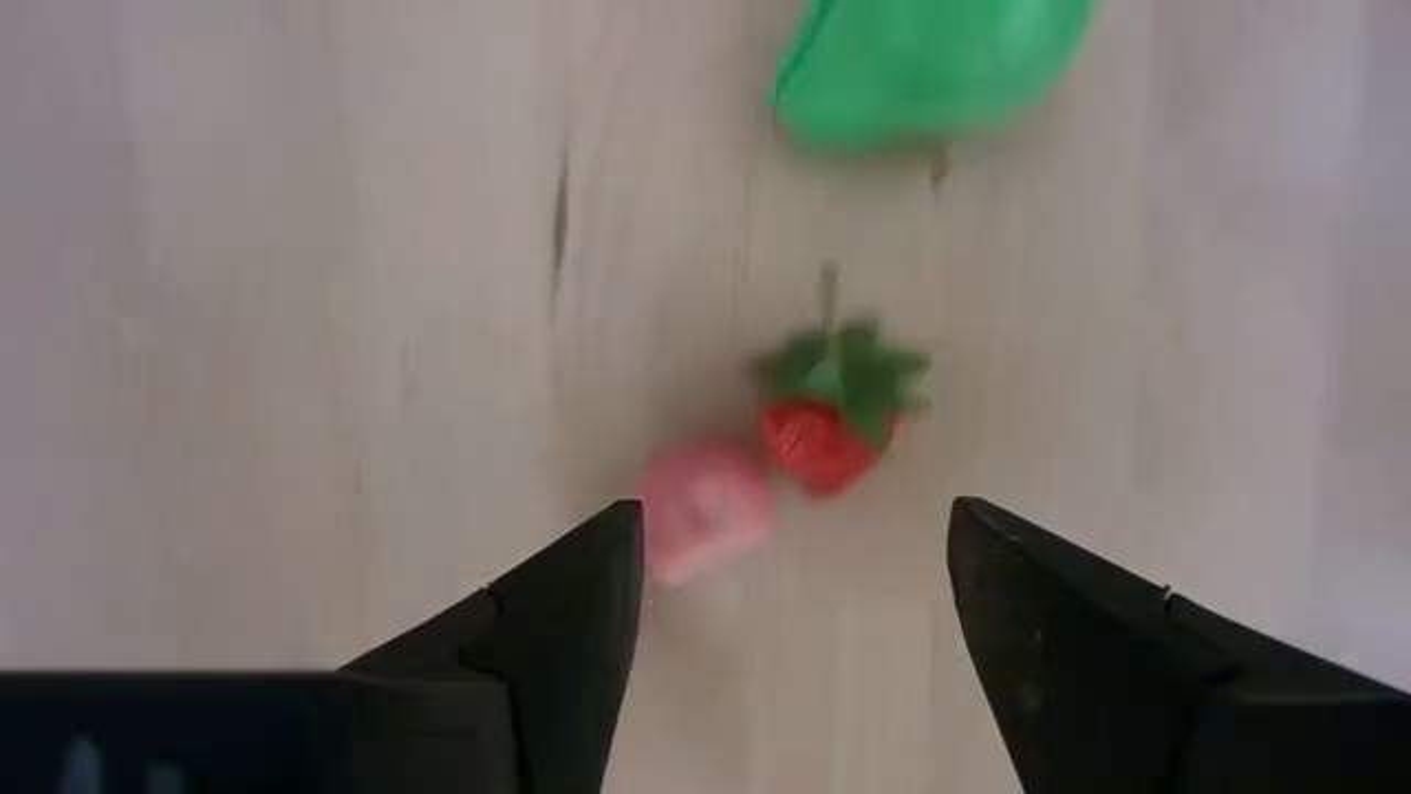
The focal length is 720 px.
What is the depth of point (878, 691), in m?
0.180
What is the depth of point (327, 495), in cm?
17.0
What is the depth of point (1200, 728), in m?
0.051
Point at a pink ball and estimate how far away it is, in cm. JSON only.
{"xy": [708, 497], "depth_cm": 15.1}
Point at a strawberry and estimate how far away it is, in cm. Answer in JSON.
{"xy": [841, 378], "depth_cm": 15.5}
